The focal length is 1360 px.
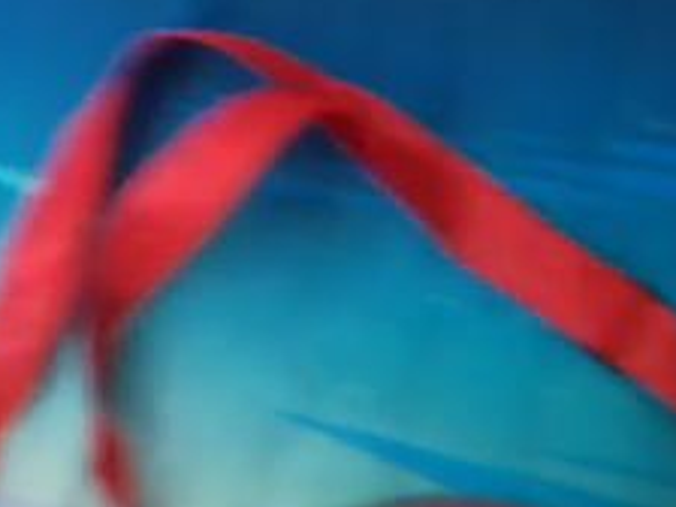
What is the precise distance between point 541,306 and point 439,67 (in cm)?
8.4

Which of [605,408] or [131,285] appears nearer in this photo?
[131,285]

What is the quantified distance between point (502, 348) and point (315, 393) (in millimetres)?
63

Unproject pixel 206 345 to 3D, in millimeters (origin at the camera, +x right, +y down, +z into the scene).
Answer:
(-42, 29, 437)

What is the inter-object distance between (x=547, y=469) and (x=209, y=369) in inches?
4.51

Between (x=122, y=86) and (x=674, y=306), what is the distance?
0.194 metres

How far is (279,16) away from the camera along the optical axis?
1.429ft

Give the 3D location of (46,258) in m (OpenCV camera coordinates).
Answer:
(-0.092, 0.002, 0.426)

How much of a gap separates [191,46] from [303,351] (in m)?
0.104

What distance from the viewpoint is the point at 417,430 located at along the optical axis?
0.447 m

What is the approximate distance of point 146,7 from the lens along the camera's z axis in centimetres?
43.0

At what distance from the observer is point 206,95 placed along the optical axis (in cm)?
43.1

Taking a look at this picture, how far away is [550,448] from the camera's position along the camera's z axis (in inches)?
17.80

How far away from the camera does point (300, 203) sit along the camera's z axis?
439 millimetres

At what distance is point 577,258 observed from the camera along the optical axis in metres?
0.449

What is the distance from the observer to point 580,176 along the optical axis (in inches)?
17.72

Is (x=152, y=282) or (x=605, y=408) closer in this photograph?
(x=152, y=282)

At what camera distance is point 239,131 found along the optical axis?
400 mm

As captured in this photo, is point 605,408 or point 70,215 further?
point 605,408

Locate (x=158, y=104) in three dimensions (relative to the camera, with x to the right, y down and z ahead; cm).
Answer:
(-5.7, -4.8, 42.9)

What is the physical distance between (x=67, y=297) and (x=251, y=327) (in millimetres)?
60
